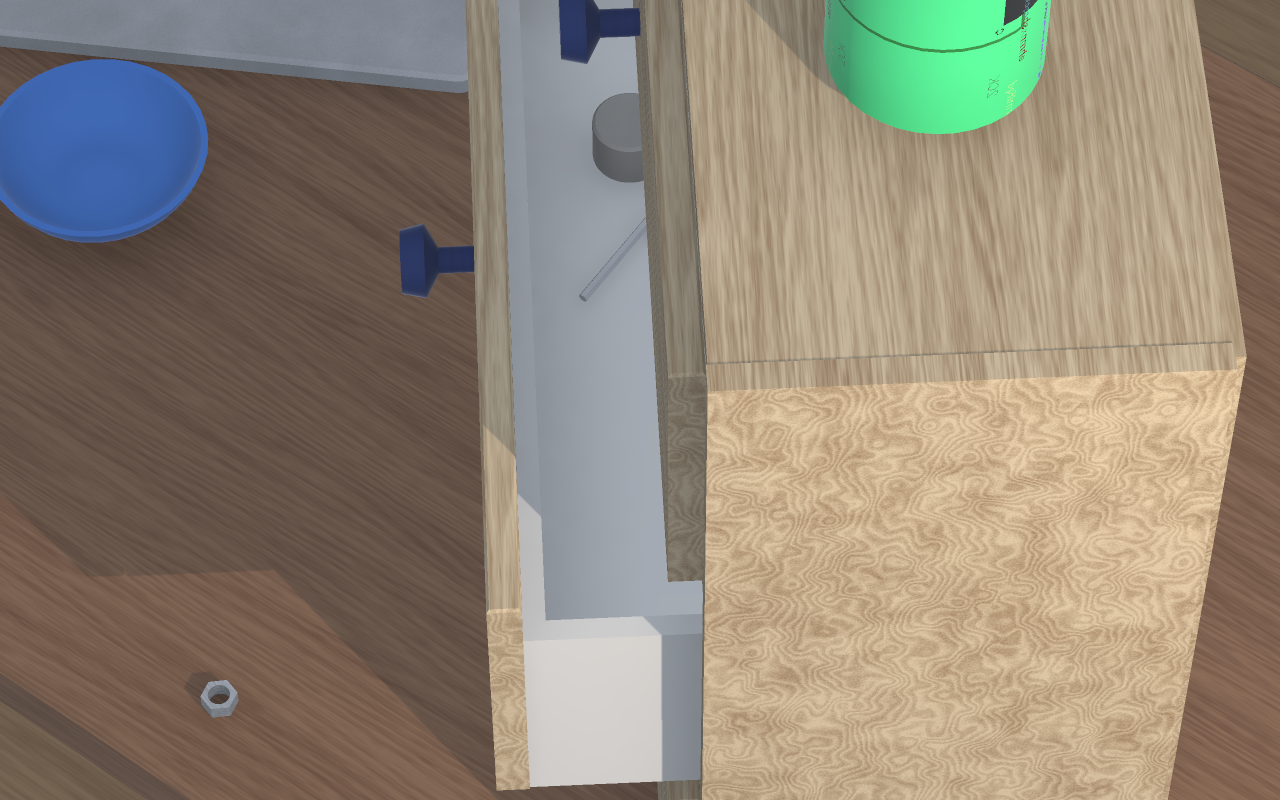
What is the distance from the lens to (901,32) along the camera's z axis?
1.468 m

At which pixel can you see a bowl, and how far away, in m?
(99, 150), 2.031 m

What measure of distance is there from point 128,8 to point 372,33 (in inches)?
4.29

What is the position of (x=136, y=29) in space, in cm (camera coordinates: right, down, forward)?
(-22.1, -16.3, 205.9)

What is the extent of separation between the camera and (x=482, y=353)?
1646mm

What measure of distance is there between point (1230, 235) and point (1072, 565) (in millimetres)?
487

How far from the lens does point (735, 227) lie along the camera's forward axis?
4.899ft

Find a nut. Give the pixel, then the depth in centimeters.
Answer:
(215, 690), 187.7 centimeters

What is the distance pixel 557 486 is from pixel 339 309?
10.19 inches

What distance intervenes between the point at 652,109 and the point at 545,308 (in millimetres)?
278

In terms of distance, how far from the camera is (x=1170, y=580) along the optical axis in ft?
5.120

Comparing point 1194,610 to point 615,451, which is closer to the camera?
point 1194,610

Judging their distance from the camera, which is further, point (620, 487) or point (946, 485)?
point (620, 487)

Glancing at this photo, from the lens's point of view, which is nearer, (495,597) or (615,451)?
(495,597)

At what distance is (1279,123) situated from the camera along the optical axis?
2042mm

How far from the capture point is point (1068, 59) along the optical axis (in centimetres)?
153.2

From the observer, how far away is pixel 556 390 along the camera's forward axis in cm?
178.3

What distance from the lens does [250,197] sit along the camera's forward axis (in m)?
2.022

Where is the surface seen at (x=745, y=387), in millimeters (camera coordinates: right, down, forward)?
(33, -4, 1457)
